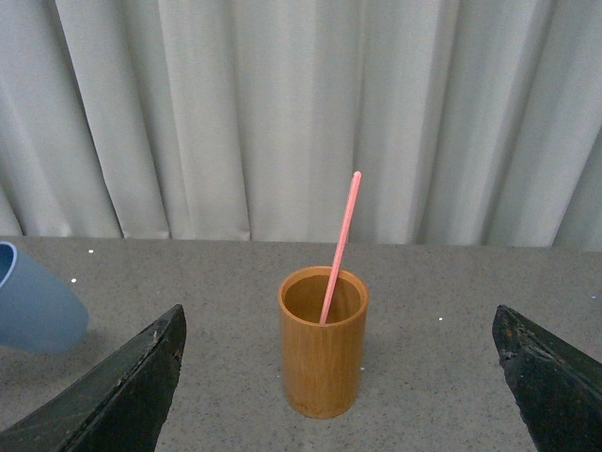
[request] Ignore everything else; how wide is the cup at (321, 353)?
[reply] Something like 7.3 centimeters.
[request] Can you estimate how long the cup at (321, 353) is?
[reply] I make the cup at (321, 353) about 14.8 centimeters.
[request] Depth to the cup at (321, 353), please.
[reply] The depth is 32.3 centimeters.
